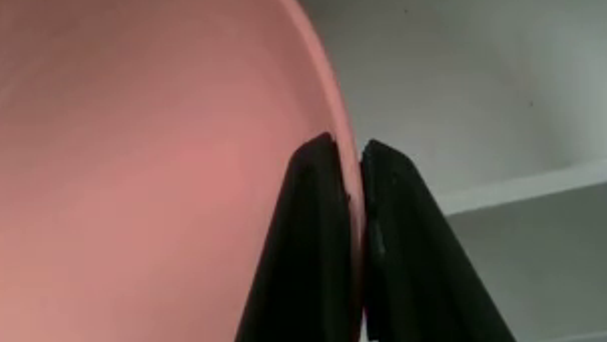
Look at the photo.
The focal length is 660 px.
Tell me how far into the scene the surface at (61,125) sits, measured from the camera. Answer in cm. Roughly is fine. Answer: Roughly 17 centimetres
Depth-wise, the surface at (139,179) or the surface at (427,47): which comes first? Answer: The surface at (139,179)
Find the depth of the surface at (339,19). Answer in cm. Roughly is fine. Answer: Roughly 24 centimetres
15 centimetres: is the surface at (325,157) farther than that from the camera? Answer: No
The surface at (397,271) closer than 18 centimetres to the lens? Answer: Yes
